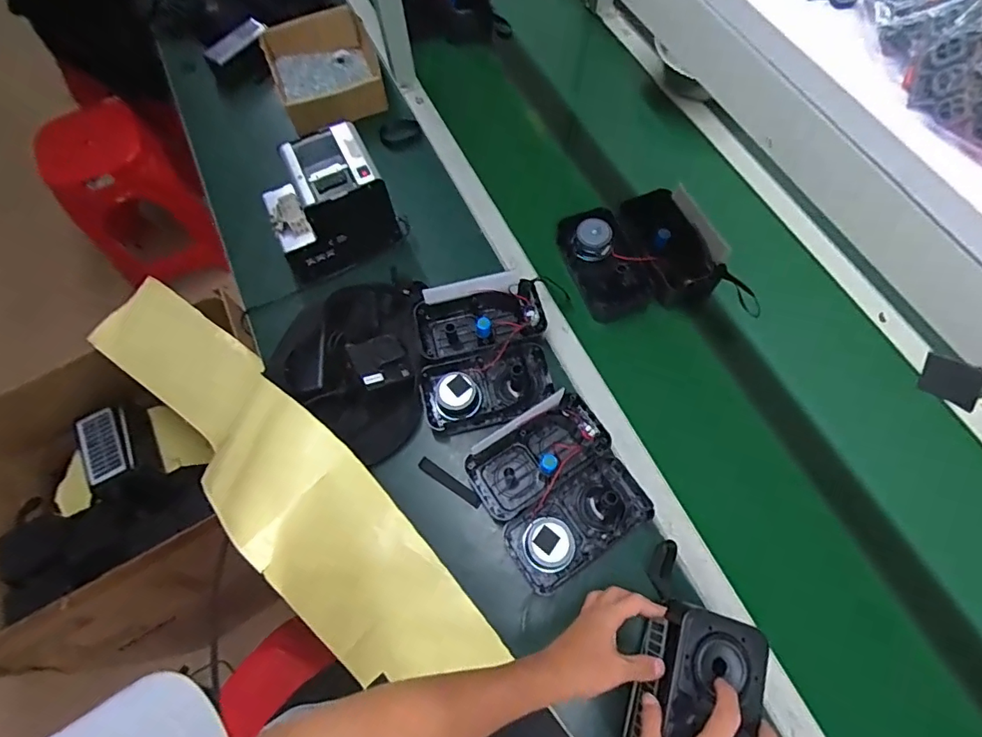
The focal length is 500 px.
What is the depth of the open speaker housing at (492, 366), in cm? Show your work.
Endpoints: (472, 279), (472, 430)
True size ≈ 21.3 cm
Size in pixels = 430 - 279 = 151 px
Distance from the camera = focal length × true size / size in pixels = 500 × 21.3 / 151 = 70.5 cm
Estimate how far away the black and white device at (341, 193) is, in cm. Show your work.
Endpoints: (299, 138), (354, 265)
True size ≈ 21.0 cm
Size in pixels = √((354 - 299)² + (265 - 138)²) = 138 px
Distance from the camera = focal length × true size / size in pixels = 500 × 21.0 / 138 = 76.1 cm
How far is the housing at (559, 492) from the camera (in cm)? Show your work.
Endpoints: (509, 421), (598, 558)
True size ≈ 20.7 cm
Size in pixels = √((598 - 509)² + (558 - 421)²) = 163 px
Distance from the camera = focal length × true size / size in pixels = 500 × 20.7 / 163 = 63.5 cm
